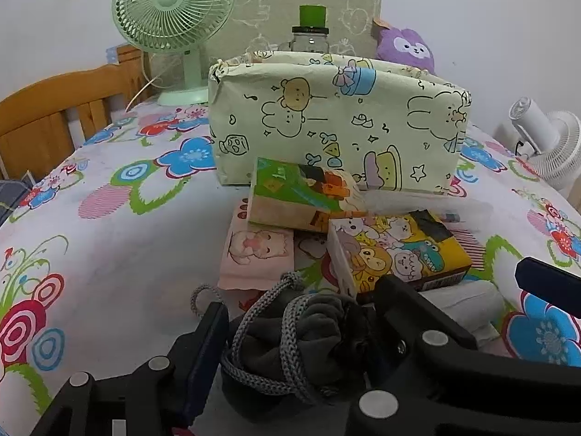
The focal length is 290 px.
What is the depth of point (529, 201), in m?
0.238
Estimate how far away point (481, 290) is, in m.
0.124
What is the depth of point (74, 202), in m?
0.218
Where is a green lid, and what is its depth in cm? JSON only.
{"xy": [313, 17], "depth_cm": 41.7}
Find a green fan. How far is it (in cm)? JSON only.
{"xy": [174, 20], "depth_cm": 33.0}
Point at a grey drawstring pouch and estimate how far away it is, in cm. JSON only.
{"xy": [301, 343], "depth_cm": 7.9}
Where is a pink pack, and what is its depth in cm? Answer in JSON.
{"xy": [259, 256], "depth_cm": 15.6}
